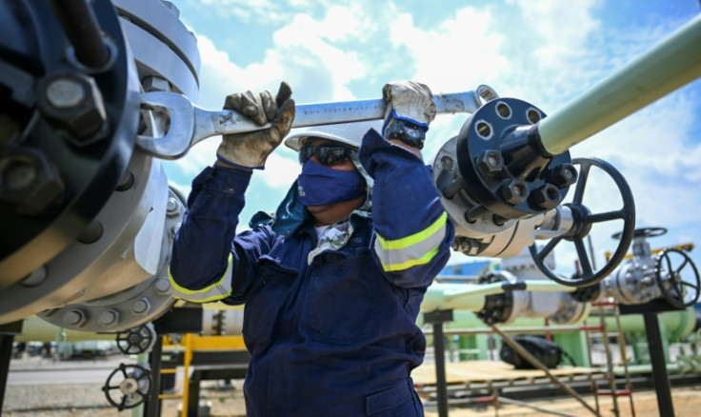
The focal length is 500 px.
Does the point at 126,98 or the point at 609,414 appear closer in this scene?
the point at 126,98

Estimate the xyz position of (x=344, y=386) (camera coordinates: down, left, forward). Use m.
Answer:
(0.43, 0.02, 1.21)

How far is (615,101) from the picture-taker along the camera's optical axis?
90 cm

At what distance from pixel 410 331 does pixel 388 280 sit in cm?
14

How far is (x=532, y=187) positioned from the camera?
1333 millimetres

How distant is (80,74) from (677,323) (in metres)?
10.6

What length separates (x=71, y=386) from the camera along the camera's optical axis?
33.4 feet

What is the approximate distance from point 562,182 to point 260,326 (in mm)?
905

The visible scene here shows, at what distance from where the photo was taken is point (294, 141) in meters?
1.87

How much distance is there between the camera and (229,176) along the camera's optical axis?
125cm

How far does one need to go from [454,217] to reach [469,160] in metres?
0.21

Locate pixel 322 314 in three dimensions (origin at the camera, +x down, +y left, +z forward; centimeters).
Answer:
(27, 7, 128)

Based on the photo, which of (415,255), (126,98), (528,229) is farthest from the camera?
(528,229)

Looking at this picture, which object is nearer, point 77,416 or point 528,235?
point 528,235

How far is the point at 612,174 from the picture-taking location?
6.01ft

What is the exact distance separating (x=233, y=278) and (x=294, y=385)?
37 cm

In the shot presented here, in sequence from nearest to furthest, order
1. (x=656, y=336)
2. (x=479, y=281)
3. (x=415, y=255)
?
(x=415, y=255), (x=656, y=336), (x=479, y=281)

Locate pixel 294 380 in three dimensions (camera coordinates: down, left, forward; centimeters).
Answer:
(42, 14, 123)

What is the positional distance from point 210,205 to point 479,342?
9259 mm

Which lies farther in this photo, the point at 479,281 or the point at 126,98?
the point at 479,281

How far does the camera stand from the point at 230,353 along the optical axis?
4.75 m

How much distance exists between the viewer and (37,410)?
7375 mm

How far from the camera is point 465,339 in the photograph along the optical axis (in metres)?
10.6
